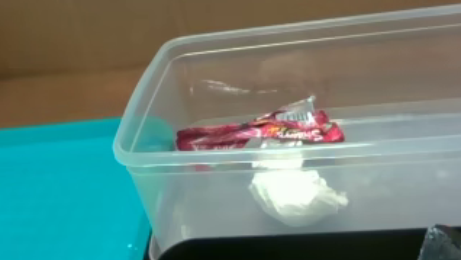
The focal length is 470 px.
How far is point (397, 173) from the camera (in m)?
0.252
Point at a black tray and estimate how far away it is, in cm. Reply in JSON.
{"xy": [341, 252], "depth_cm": 27.7}
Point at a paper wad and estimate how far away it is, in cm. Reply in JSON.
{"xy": [296, 196], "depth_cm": 26.8}
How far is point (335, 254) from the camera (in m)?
0.278
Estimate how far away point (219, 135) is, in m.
0.392
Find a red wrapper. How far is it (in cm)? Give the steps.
Location: (261, 131)
Endpoints: (186, 128), (328, 119)
Size in pixels = sqrt((328 - 186)**2 + (128 - 119)**2) = 142 px
Real size ~ 12.3 cm
Distance = focal length * real size / size in pixels = 470 * 12.3 / 142 = 40.7 cm
